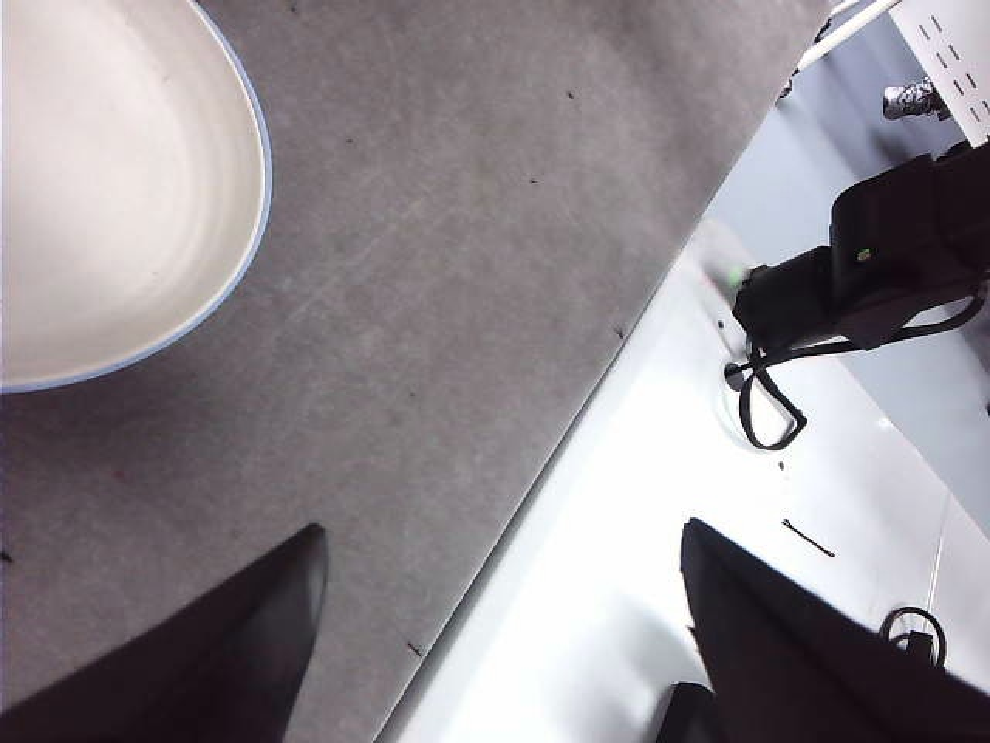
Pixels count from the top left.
Operator: gripper has to go right for the white plate at column 107, row 169? Write 1 for yes and 0 for no.
Robot: 0
Operator: In the camera's picture, would you move the gripper up or down to point at the white plate at column 107, row 169?
Robot: up
Operator: What depth would a depth sensor at the camera report for the white plate at column 107, row 169? (Unit: cm) Just the number.
Robot: 27.5
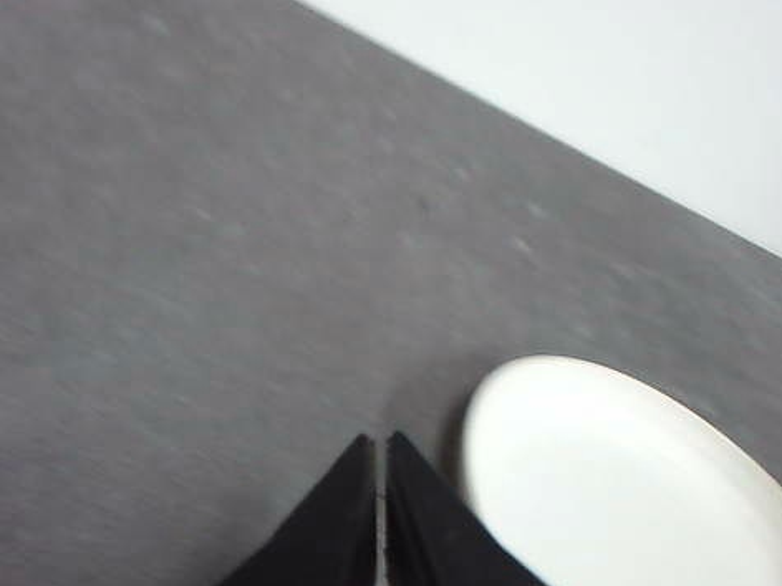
Operator: gripper has to go right for the white plate at column 651, row 525? Write 1 for yes and 0 for no.
Robot: 1
Operator: In the camera's picture, would you move the gripper up or down to point at the white plate at column 651, row 525?
Robot: down
Operator: What depth would a depth sensor at the camera report for the white plate at column 651, row 525? (Unit: cm) Just the number.
Robot: 33.8
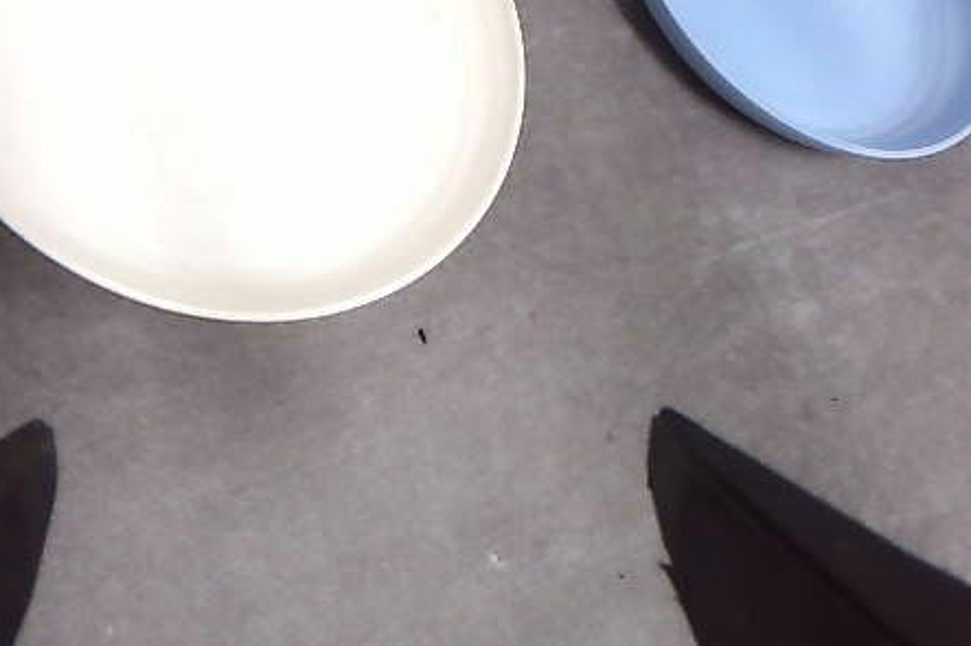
Operator: gripper has to go right for the white plate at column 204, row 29? Write 1 for yes and 0 for no.
Robot: 0
Operator: What depth would a depth sensor at the camera report for the white plate? (Unit: cm) Just the number.
Robot: 33.9
